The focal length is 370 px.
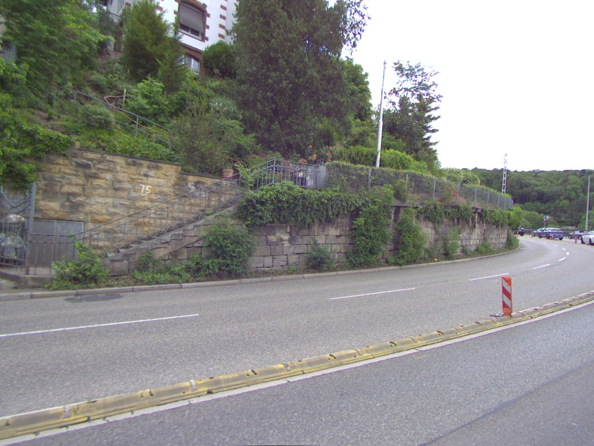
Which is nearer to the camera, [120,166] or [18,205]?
[18,205]

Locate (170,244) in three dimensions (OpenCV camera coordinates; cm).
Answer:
(-341, 56, 972)

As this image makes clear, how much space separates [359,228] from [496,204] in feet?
53.6

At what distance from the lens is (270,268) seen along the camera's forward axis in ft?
37.1

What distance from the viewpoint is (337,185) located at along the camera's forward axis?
13.2 m

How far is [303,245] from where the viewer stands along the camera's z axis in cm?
1219

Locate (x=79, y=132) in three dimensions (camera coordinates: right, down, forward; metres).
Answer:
(-6.91, -2.77, 11.28)

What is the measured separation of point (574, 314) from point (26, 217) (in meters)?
12.7

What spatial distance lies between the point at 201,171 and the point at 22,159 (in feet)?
17.2

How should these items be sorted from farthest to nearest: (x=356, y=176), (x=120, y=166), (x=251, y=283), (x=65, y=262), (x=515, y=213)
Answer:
1. (x=515, y=213)
2. (x=356, y=176)
3. (x=120, y=166)
4. (x=251, y=283)
5. (x=65, y=262)

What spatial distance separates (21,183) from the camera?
9.54m

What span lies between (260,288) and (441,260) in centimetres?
1107

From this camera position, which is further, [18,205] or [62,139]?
[62,139]

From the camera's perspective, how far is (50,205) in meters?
9.98

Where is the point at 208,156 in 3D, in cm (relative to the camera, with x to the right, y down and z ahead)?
(-308, -223, 1260)

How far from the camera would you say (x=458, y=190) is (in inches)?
846

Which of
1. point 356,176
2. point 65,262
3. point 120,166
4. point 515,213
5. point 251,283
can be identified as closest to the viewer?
point 65,262

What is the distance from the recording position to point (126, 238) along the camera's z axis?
36.0 feet

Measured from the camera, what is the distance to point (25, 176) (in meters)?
9.51

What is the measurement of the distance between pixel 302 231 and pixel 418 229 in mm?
6287

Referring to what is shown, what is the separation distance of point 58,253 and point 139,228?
7.48 feet

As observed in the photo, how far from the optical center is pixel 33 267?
29.1 feet

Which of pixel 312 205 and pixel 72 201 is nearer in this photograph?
pixel 72 201
